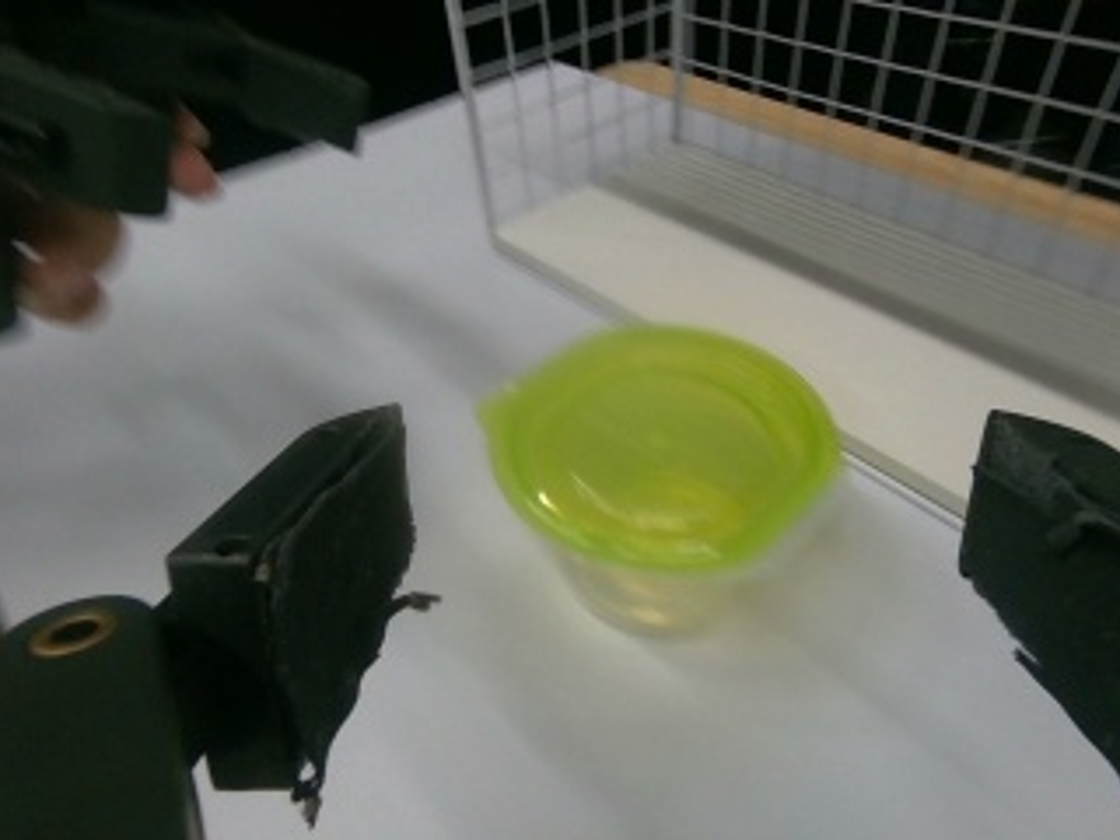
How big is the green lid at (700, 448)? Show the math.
Real span ≈ 10.5 cm
Opposite edges: (491, 448), (838, 448)
Span in the image = 838 − 491 = 347 px
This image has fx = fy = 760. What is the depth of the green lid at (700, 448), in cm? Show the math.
Depth = focal length × real span / span in the image = 760 × 10.5 / 347 = 23.0 cm
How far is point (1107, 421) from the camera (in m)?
0.297
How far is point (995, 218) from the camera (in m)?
0.415
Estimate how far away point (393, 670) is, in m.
0.248
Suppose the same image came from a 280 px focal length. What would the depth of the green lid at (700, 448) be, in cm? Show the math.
Depth = focal length × real span / span in the image = 280 × 10.5 / 347 = 8.5 cm
